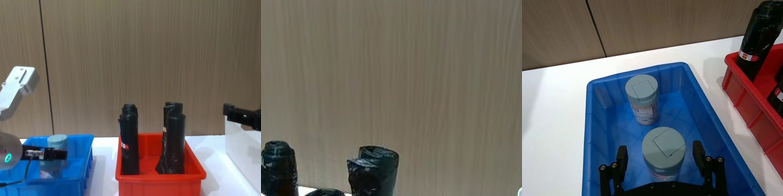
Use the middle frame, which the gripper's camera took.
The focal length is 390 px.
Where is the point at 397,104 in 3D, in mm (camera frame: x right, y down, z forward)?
(9, 11, 601)

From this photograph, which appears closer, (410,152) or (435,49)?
(435,49)

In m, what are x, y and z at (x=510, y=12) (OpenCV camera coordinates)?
(0.153, -0.109, 0.528)

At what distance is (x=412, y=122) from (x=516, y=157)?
0.526ft

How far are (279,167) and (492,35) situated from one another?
32.7 cm

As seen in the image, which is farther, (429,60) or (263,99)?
(263,99)

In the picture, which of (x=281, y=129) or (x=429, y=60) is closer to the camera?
(x=429, y=60)

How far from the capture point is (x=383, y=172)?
412 mm

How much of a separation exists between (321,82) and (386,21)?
0.143m

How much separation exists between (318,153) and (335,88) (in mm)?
123

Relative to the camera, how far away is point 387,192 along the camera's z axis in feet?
1.375

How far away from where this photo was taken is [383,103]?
60.7cm

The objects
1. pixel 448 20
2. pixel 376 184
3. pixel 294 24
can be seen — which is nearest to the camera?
pixel 376 184

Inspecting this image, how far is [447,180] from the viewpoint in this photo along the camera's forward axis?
614mm

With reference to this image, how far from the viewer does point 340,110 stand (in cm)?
62.9

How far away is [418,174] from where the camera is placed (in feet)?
2.047

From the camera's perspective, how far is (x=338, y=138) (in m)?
0.642

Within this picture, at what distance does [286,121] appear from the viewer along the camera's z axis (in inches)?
25.98

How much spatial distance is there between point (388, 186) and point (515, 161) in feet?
0.798

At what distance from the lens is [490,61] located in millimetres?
550

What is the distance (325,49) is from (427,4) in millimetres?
168

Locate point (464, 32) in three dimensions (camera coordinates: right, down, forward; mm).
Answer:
(98, -88, 549)

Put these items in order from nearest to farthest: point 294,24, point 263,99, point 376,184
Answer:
1. point 376,184
2. point 294,24
3. point 263,99
